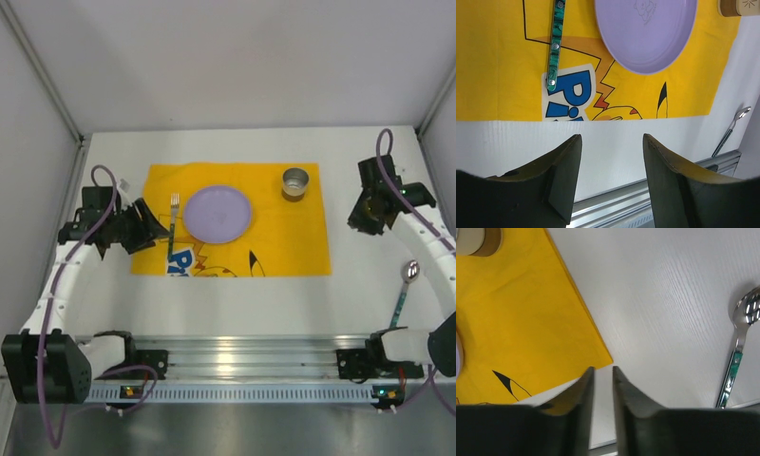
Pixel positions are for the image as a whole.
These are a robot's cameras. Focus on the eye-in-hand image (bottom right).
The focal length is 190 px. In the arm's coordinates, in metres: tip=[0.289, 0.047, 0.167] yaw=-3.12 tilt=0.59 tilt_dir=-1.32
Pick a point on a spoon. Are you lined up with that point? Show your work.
Spoon: at (736, 351)
Going straight down, the gripper lands at: (619, 328)
Offset right in the image ≈ 0.180 m
Offset up in the image ≈ -0.030 m
Image right, in the arm's axes = (cos(yaw), sin(yaw)) = (cos(-3.12), sin(-3.12)) = (-1.000, -0.022)
Image up, in the arm's axes = (-sin(yaw), cos(yaw)) = (0.022, -1.000)
Move = offset right * image right + offset up * image up = 0.180 * (-1.000, -0.022) + (-0.030) * (0.022, -1.000) = (-0.181, 0.026) m
Goal = tip + move = (0.289, 0.047) + (-0.181, 0.026) = (0.108, 0.073) m
Length of the move = sqrt((-0.181)^2 + 0.026^2) = 0.183 m
Lined up (within 0.02 m)? 0.183 >= 0.02, so no
